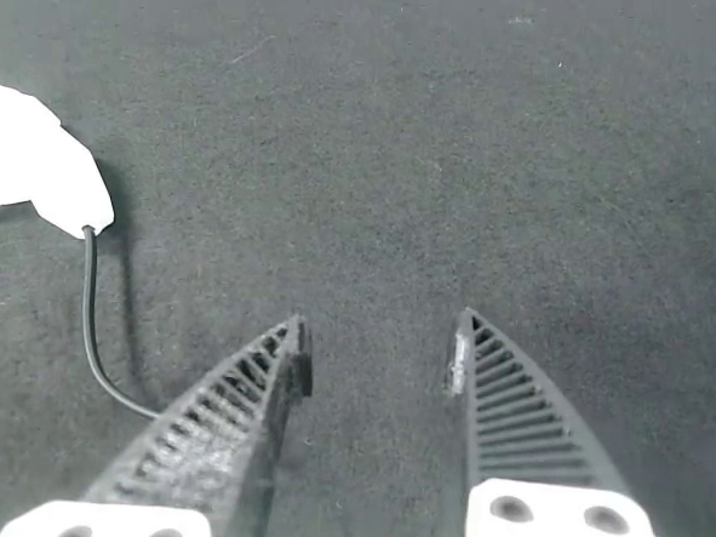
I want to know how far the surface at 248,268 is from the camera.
The distance between the lens and the surface at 248,268 is 22.6 cm.

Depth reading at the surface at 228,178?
The surface at 228,178 sits 25.0 cm from the camera.

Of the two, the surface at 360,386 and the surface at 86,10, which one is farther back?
From the camera's viewpoint, the farther of the surface at 360,386 and the surface at 86,10 is the surface at 86,10.

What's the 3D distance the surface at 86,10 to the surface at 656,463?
The distance separating the surface at 86,10 and the surface at 656,463 is roughly 37.1 cm.

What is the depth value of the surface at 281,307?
The distance between the lens and the surface at 281,307 is 21.5 cm.

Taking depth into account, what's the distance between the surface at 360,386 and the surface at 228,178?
The straight-line distance between the surface at 360,386 and the surface at 228,178 is 11.6 cm.

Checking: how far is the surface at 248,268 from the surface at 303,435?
The straight-line distance between the surface at 248,268 and the surface at 303,435 is 7.3 cm.

